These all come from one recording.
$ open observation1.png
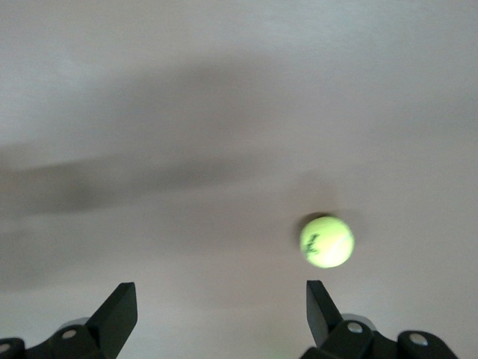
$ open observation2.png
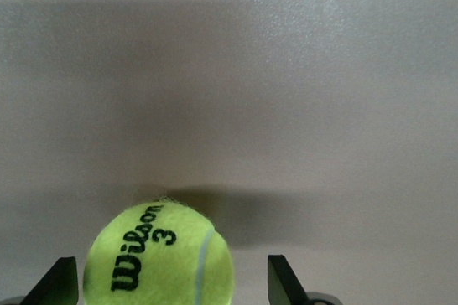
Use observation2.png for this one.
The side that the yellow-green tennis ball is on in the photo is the left.
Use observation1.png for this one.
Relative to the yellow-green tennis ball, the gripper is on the left.
